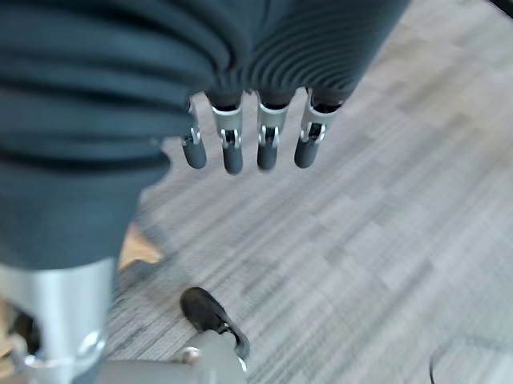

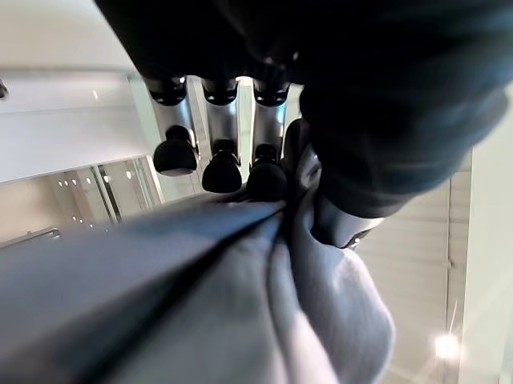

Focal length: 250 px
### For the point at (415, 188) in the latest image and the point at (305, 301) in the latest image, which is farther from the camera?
point at (305, 301) in the latest image

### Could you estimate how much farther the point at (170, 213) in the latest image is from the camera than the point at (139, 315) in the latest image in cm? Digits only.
2.4

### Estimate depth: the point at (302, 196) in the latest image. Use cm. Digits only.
12.3

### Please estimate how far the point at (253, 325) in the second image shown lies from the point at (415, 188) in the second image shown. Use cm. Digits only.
6.3

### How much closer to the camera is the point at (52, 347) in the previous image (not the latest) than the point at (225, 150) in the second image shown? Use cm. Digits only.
7.2

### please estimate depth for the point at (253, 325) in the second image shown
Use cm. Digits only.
7.6

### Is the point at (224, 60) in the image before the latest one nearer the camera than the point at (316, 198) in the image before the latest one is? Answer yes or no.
yes

